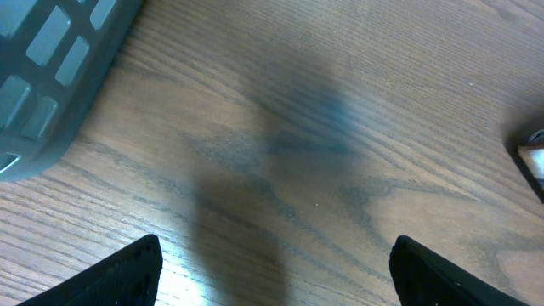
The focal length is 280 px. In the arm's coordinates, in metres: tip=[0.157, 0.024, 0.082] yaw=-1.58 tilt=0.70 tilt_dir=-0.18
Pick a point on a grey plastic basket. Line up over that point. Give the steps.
Grey plastic basket: pixel (61, 34)
Going straight down, the gripper lands at: (251, 235)
Gap right in the picture ≈ -0.099 m
Gap up in the picture ≈ 0.096 m
Picture right, in the arm's axes = (cos(yaw), sin(yaw)) = (cos(-1.58), sin(-1.58)) = (-0.009, -1.000)
Picture up, in the arm's axes = (-sin(yaw), cos(yaw)) = (1.000, -0.009)
Move = gap right · picture right + gap up · picture up = -0.099 · (-0.009, -1.000) + 0.096 · (1.000, -0.009) = (0.097, 0.098) m
New position = tip + move = (0.157, 0.024) + (0.097, 0.098) = (0.254, 0.122) m
Distance to move = √(0.097² + 0.098²) = 0.138 m
Lined up to begin with (within 0.02 m)? 0.138 ≥ 0.02, so no
